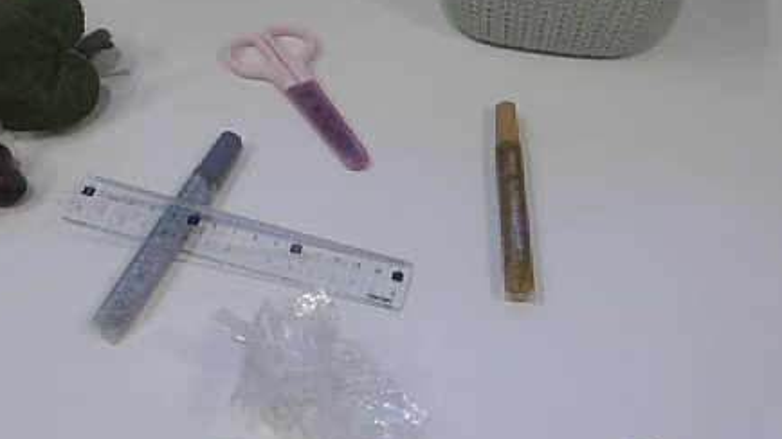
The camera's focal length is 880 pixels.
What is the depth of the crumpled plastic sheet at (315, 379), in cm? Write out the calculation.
Physical span ≈ 5.5 cm
Endpoints: (262, 424), (358, 345)
Apparent span = √((358 − 262)² + (424 − 345)²) = 124 px
Depth = focal length × physical span / apparent span = 880 × 5.5 / 124 = 39.0 cm
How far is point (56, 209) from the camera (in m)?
0.44
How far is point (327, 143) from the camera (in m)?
0.48
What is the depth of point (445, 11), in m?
0.55
